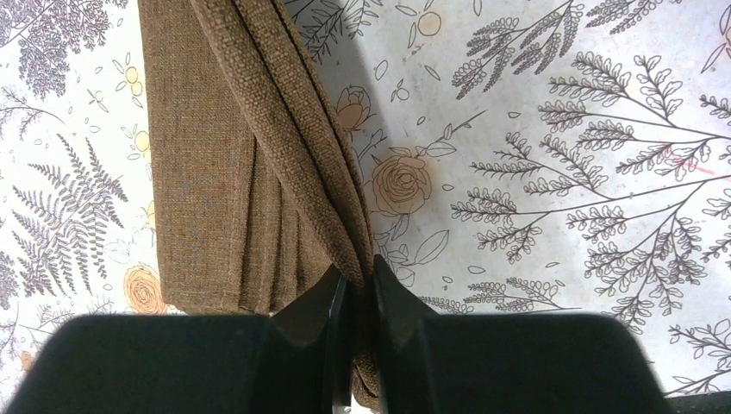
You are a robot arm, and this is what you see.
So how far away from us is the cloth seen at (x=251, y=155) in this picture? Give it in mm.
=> About 169 mm
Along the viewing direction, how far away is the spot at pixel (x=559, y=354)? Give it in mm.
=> About 32 mm
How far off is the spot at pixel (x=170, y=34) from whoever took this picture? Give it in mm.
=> About 166 mm
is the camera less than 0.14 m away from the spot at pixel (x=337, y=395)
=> Yes
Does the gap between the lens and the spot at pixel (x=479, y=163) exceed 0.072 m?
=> Yes
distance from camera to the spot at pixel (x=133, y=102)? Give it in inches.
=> About 8.3 in
